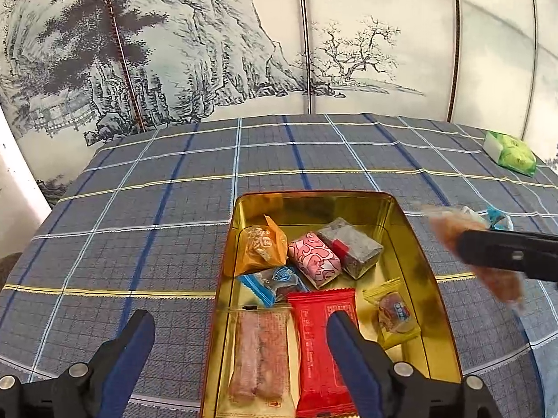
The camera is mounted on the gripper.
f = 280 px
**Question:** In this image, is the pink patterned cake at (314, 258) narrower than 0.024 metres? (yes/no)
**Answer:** No

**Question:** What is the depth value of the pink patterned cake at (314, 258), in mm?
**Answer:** Approx. 249 millimetres

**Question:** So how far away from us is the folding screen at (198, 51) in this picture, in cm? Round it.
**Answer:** Approx. 59 centimetres

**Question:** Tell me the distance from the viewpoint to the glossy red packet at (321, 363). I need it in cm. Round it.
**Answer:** Approx. 19 centimetres

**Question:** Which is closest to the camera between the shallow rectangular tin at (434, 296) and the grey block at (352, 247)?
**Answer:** The shallow rectangular tin

